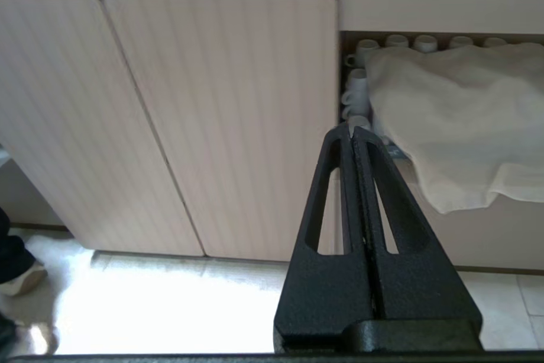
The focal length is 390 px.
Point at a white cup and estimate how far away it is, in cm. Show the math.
Pixel: (368, 45)
Opposite edges: (350, 66), (374, 40)
Size in pixels = √((374 - 350)² + (66 - 40)²) = 35 px
True size ≈ 9.1 cm
Depth = focal length × true size / size in pixels = 390 × 9.1 / 35 = 101.4 cm
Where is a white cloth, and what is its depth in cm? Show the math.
Pixel: (528, 122)
Opposite edges: (523, 44), (527, 201)
Size in pixels = √((527 - 523)² + (201 - 44)²) = 157 px
True size ≈ 38.3 cm
Depth = focal length × true size / size in pixels = 390 × 38.3 / 157 = 95.1 cm
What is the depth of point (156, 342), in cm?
106.4
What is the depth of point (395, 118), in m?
0.900
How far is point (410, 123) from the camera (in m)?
0.901
